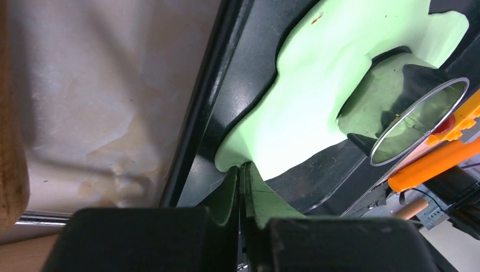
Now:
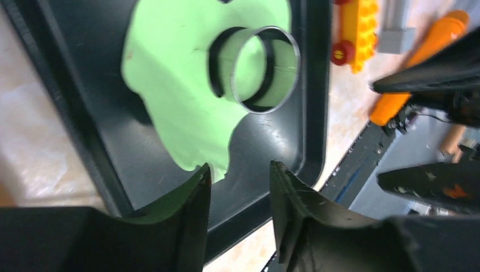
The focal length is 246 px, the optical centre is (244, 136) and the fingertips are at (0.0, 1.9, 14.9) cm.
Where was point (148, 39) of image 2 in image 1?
[345, 10]
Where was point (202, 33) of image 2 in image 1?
[386, 36]
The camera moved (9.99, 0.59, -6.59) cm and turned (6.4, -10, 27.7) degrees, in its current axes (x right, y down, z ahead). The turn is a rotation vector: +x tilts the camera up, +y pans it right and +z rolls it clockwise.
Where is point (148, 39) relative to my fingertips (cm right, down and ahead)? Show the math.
In image 1: (345, 10)
Lens distortion: small
With the camera's turn undone = (345, 10) rotated by (-6.4, 10, -27.7) degrees = (323, -7)
Disparity in x = 323 - 148 = 175 px
Pixels from centre = 323 - 244 = 79 px
Depth = (focal length · move right - pixels from centre · move ahead) / disparity = (246 · 9.99 - 79 · (-6.59)) / 175 = (2457.54 - (-520.61)) / 175 = 2978.15 / 175 = 17.0 cm
Right of the camera = (x - centre x) · depth / focal length = (148 - 244) · 17.0 / 246 = -6.6 cm
Down from the camera = (y - centre y) · depth / focal length = (39 - 136) · 17.0 / 246 = -6.7 cm
Offset = (right, down, depth) - fingertips = (-6.6, -6.7, 17.0) - (0.0, 1.9, 14.9) = (-6.6, -8.6, 2.1) cm
Would the fingertips close on that exact spot? no
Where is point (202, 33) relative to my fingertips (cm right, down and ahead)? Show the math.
In image 1: (386, 36)
Lens distortion: small
With the camera's turn undone = (386, 36) rotated by (-6.4, 10, -27.7) degrees = (375, -9)
Disparity in x = 375 - 202 = 173 px
Pixels from centre = 375 - 244 = 131 px
Depth = (focal length · move right - pixels from centre · move ahead) / disparity = (246 · 9.99 - 131 · (-6.59)) / 173 = (2457.54 - (-863.29)) / 173 = 3320.83 / 173 = 19.2 cm
Right of the camera = (x - centre x) · depth / focal length = (202 - 244) · 19.2 / 246 = -3.3 cm
Down from the camera = (y - centre y) · depth / focal length = (33 - 136) · 19.2 / 246 = -8.0 cm
Offset = (right, down, depth) - fingertips = (-3.3, -8.0, 19.2) - (0.0, 1.9, 14.9) = (-3.3, -9.9, 4.3) cm
Would the fingertips close on that exact spot? no
